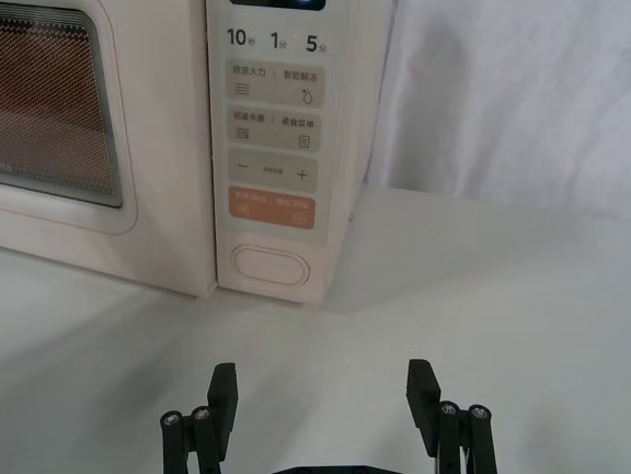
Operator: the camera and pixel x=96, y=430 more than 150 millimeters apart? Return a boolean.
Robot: True
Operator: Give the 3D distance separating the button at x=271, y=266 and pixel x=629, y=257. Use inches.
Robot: The segment joining the button at x=271, y=266 and pixel x=629, y=257 has a length of 14.6 inches.
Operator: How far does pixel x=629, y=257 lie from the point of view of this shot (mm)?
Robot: Pixel x=629, y=257 lies at roughly 438 millimeters from the camera.
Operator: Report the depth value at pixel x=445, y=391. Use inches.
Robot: Measured from the camera, pixel x=445, y=391 is 11.0 inches away.
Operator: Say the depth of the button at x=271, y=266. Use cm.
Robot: The z-distance from the camera to the button at x=271, y=266 is 30.5 centimeters.
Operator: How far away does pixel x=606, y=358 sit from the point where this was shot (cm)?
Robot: From the viewpoint of this photo, pixel x=606, y=358 is 31.6 centimeters away.
